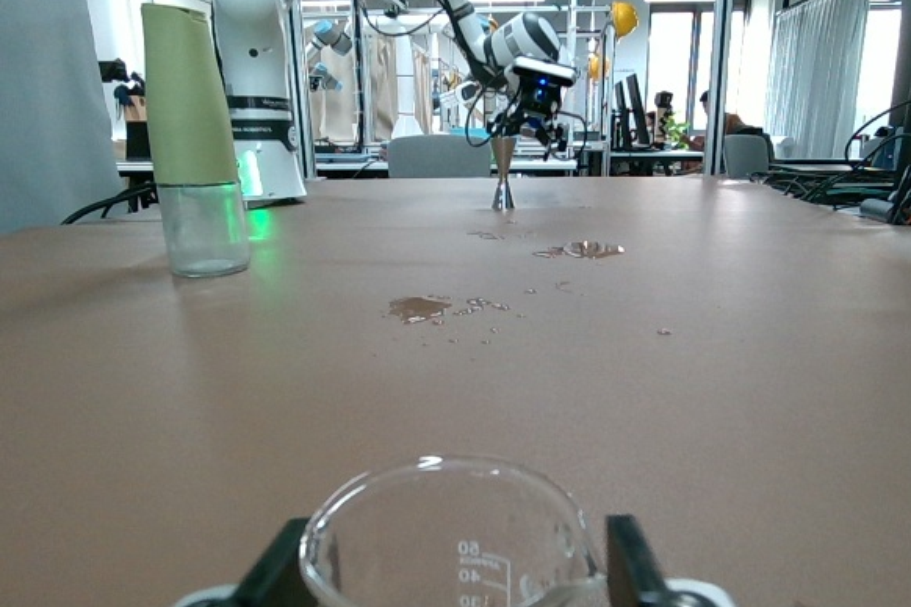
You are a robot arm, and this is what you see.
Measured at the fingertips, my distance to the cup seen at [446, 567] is 1.4 cm.
